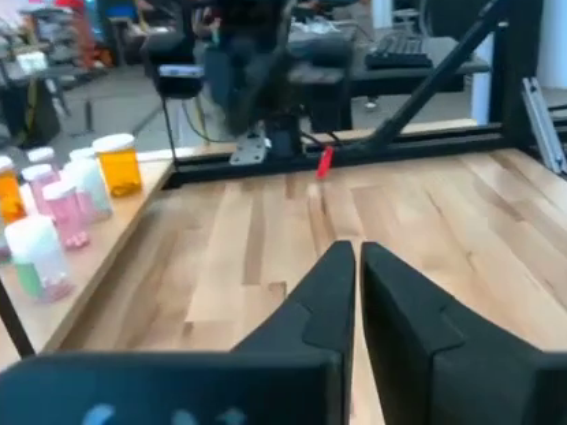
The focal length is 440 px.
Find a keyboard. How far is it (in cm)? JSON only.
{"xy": [399, 51], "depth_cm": 109.9}
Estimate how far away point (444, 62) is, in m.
0.648
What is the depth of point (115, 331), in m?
0.378
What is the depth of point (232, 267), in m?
0.455
